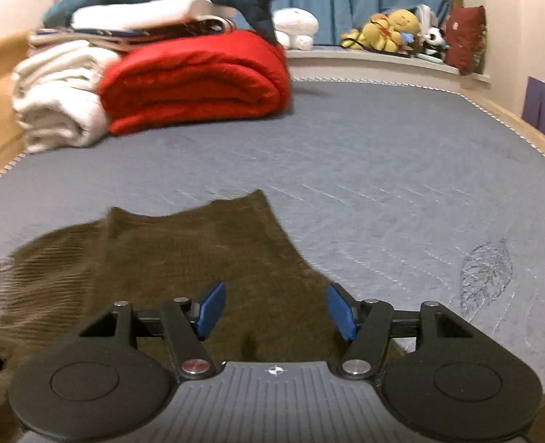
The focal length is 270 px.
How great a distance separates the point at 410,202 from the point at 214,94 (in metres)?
0.56

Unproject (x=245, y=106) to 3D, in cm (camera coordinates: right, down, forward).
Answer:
(-7.5, -31.0, 69.0)

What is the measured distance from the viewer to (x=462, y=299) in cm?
22.9

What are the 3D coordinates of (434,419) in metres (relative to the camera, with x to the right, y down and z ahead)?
(0.032, 0.039, 0.036)

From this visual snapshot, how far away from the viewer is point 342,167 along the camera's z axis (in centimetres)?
46.5

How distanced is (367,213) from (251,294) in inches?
7.97

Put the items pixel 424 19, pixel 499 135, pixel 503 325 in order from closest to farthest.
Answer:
pixel 503 325
pixel 499 135
pixel 424 19

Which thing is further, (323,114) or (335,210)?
(323,114)

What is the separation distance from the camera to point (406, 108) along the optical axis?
2.499 ft

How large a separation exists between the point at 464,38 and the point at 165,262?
1460mm

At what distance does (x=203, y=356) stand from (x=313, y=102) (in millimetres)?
890

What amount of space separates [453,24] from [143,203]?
1.53 m

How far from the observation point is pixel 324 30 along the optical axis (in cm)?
142.9

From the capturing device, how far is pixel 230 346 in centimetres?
19.1

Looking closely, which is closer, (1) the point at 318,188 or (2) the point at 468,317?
(2) the point at 468,317

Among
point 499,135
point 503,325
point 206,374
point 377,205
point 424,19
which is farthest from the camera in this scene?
point 424,19

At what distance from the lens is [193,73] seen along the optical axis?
608 mm

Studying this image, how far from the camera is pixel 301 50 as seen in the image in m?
1.05

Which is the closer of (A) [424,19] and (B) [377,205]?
(B) [377,205]

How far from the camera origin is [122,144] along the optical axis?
69.5cm

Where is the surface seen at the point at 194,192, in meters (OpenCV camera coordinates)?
(-0.131, -0.049, 0.441)

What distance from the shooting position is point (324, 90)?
952 mm

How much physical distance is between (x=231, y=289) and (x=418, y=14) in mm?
1778
